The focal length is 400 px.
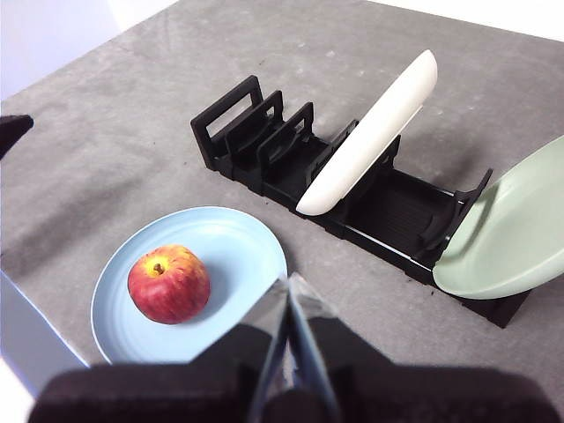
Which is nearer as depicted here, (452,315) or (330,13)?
(452,315)

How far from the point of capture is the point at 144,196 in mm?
524

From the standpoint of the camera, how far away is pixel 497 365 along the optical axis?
35.0 cm

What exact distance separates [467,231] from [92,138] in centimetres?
54.0

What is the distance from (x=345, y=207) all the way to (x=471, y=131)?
24.6 centimetres

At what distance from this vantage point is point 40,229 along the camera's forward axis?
1.657ft

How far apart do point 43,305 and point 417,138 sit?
0.50m

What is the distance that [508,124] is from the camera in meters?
0.54

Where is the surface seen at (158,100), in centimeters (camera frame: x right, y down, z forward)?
(-21.6, -18.1, 65.8)

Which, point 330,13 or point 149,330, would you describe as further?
point 330,13

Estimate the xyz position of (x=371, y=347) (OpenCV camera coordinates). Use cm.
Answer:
(1.8, 3.0, 8.8)

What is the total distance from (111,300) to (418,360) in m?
0.31

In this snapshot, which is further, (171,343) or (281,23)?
(281,23)

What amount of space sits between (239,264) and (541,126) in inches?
17.26

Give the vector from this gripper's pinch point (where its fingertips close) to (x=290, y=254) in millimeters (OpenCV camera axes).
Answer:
(2, 24, 312)

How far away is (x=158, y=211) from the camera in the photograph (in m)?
0.51

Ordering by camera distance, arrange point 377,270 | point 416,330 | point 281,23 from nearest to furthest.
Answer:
point 416,330 < point 377,270 < point 281,23

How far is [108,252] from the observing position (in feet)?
1.55

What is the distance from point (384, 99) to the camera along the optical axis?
0.31m

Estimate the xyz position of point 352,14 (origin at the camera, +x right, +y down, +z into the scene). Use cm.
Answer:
(12.3, -38.2, 77.7)

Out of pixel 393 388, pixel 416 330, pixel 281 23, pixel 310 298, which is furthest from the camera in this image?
pixel 281 23

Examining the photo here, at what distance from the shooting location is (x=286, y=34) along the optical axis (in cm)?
75.4

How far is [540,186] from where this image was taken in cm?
38.1

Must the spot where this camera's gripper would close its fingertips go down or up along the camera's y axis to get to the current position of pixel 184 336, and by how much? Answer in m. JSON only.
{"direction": "down", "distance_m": 0.097}

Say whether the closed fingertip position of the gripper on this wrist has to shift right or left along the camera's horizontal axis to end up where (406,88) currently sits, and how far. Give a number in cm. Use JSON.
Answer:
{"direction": "right", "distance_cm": 9.3}

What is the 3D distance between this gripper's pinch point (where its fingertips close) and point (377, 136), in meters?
0.21

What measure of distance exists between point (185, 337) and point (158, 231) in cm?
13.3
